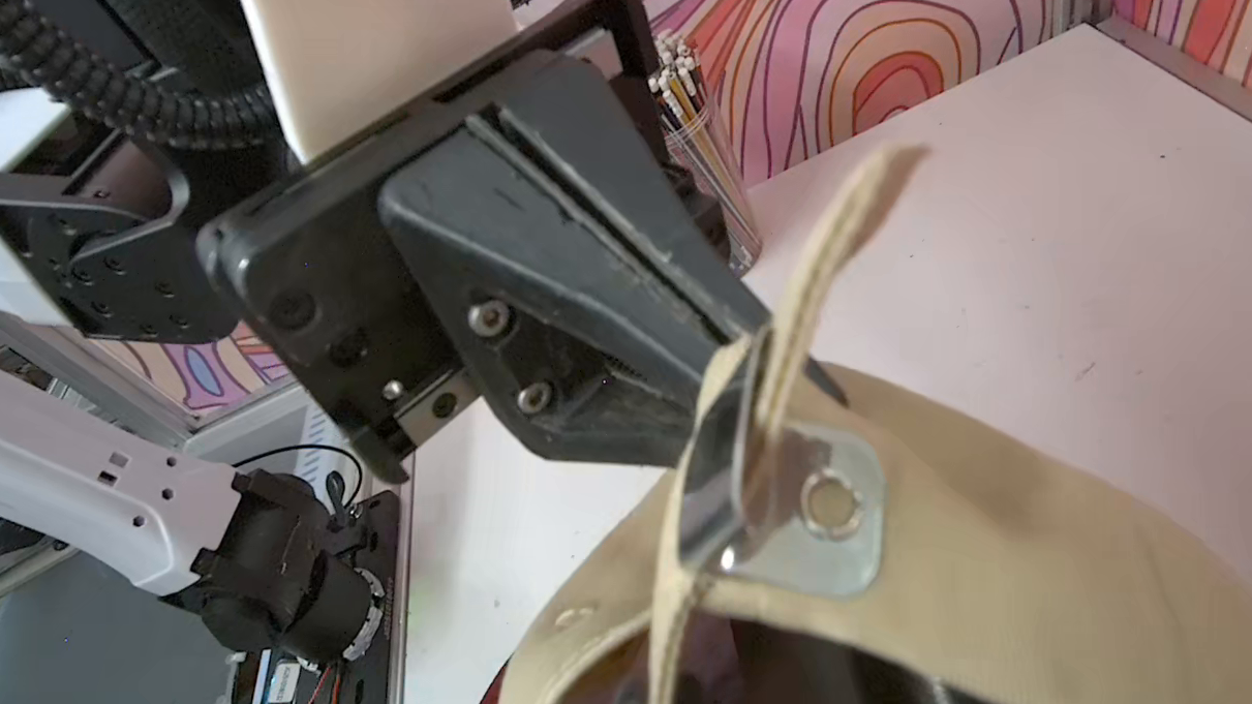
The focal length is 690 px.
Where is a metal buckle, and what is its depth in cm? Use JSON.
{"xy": [787, 523], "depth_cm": 8.1}
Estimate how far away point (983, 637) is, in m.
0.078
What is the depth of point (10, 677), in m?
0.618
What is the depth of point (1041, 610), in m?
0.081
